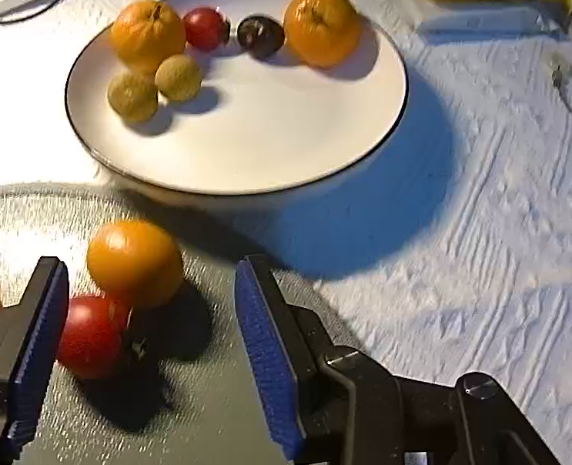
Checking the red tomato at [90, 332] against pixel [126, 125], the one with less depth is the red tomato at [90, 332].
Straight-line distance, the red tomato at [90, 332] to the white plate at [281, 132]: 0.138 metres.
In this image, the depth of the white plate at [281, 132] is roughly 0.235 metres.
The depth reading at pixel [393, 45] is 0.242 metres.
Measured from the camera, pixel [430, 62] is 0.284 metres away.
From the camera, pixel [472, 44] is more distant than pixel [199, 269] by 0.107 metres.
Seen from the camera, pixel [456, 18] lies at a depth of 0.290 metres.
